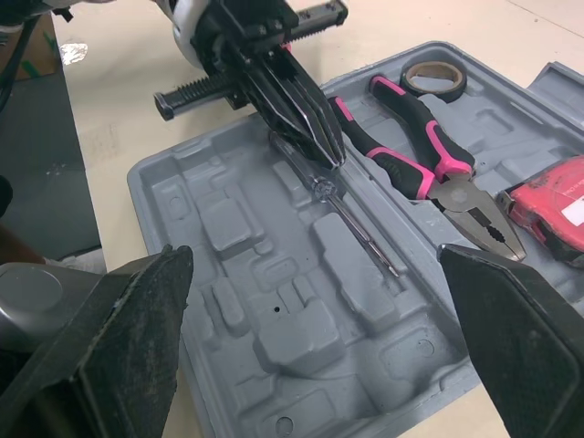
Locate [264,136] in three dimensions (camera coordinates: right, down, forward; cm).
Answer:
(-1.9, -5.8, 24.9)

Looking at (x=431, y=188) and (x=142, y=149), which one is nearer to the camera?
(x=431, y=188)

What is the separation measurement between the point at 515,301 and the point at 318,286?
12.1cm

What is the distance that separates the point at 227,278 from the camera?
7.40 inches

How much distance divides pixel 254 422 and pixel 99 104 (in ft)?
0.960

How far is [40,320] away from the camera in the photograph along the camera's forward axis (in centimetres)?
28.4

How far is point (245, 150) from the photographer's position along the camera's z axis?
247mm

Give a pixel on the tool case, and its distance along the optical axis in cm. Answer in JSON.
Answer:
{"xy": [228, 302], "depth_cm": 18.1}

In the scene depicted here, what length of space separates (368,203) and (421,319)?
0.218 ft

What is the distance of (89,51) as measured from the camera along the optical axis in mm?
369

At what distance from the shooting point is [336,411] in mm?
152

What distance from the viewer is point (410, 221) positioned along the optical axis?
19.3 centimetres

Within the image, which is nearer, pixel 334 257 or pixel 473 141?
pixel 334 257

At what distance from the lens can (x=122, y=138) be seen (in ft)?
0.935

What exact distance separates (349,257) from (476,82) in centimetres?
17.5

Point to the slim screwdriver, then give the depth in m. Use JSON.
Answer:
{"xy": [360, 228], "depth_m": 0.196}

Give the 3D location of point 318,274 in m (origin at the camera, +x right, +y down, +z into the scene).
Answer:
(0.014, 0.028, 0.188)

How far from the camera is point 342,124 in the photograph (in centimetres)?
23.6

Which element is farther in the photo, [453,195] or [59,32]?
[59,32]
